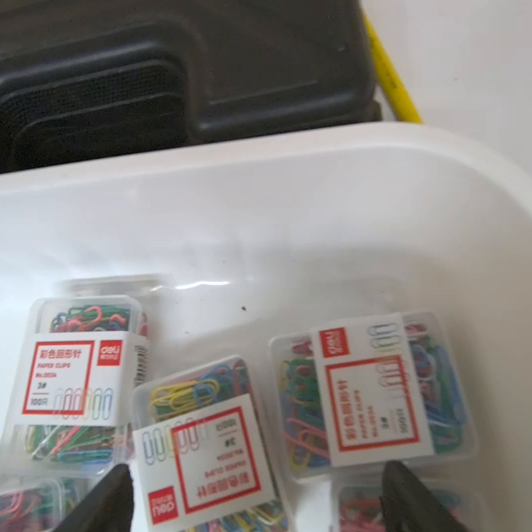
Which way is the yellow pencil, left or right of the gripper jaws? Answer: Right.
In the wrist camera's image, what's the vertical gap between the yellow pencil and the gripper's pointing direction? Answer: Up 10.1 centimeters.
Distance the end effector must still advance to come level with the yellow pencil? Answer: 14.7 centimeters.
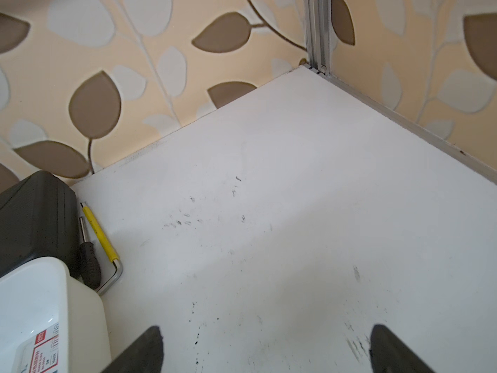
Which way is the screwdriver at (90, 270), left or right of the gripper jaws? Answer: Left.
Distance the end effector must still advance to come level with the screwdriver at (90, 270)? Answer: 16.6 centimeters.
